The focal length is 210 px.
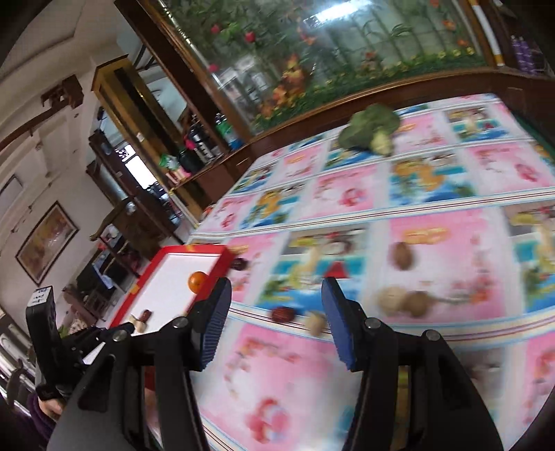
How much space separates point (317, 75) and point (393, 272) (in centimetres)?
128.6

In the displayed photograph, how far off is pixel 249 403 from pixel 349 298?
14.0 cm

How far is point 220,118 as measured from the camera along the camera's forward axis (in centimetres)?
139.0

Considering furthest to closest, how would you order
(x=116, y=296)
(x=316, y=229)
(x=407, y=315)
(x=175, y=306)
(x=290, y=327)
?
(x=116, y=296) → (x=175, y=306) → (x=316, y=229) → (x=290, y=327) → (x=407, y=315)

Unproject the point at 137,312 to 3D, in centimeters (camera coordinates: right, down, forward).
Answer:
(-30.3, 18.4, 37.2)

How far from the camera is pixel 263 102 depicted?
1273 mm

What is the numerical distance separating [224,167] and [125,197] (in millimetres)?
3405

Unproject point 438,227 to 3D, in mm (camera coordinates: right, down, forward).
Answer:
(173, -2, 177)

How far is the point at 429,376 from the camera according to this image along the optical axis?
0.04 metres

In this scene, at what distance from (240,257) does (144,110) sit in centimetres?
236.3

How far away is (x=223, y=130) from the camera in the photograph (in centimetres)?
142.4

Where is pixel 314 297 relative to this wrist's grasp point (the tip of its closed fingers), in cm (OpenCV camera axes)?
(4.0, 3.5, 8.2)

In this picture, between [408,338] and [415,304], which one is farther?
[415,304]

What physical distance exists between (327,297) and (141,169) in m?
5.08

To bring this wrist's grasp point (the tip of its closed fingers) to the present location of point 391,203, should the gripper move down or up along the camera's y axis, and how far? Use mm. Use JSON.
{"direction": "up", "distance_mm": 68}

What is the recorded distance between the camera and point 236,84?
1.24m

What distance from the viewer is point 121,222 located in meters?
1.06

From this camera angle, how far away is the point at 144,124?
1725mm

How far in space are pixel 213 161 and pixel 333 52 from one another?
4.046 feet

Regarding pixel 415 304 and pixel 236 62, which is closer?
pixel 415 304

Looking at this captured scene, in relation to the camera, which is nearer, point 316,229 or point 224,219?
point 316,229

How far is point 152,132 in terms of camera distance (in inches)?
70.97

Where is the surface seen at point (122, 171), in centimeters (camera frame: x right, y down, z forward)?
(-266.2, -100.4, 292.3)

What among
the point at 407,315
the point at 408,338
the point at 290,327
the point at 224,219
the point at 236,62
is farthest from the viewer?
the point at 236,62

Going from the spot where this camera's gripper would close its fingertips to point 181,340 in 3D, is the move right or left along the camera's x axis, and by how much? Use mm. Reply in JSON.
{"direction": "left", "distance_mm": 36}

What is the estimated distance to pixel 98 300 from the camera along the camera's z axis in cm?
270.6

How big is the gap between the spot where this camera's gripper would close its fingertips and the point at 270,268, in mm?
158
